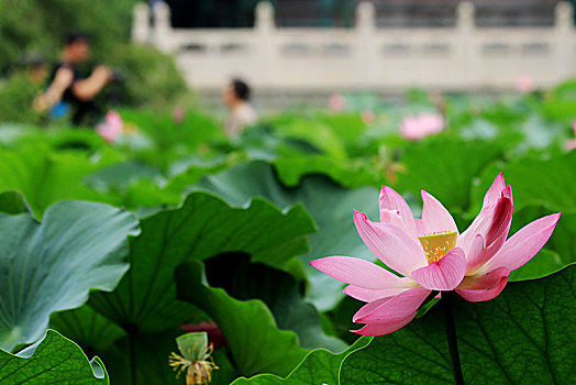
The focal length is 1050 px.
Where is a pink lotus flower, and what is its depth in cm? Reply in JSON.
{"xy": [433, 256], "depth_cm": 92.3}
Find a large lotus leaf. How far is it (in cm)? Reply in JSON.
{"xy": [196, 243], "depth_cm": 120.0}
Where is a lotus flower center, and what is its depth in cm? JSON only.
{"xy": [438, 244], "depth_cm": 91.9}
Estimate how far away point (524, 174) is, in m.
1.653
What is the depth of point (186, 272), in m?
1.137
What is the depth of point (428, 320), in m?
0.909
